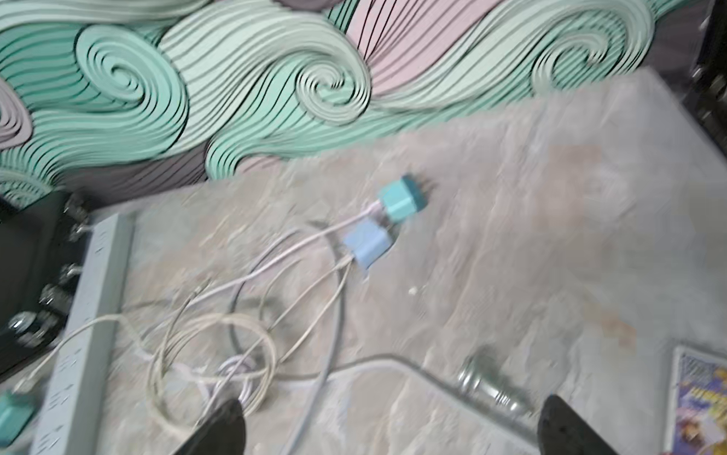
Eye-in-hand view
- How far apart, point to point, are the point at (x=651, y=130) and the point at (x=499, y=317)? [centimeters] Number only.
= 27.3
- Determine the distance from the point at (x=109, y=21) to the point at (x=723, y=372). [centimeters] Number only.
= 70.9
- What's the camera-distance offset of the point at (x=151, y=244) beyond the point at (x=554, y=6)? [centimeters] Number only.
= 16.2
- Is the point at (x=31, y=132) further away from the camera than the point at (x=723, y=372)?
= Yes.
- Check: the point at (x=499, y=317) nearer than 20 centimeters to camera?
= No.
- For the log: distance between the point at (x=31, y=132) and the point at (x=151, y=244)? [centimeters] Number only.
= 28.5
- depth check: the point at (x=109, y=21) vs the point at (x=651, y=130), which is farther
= point at (x=109, y=21)
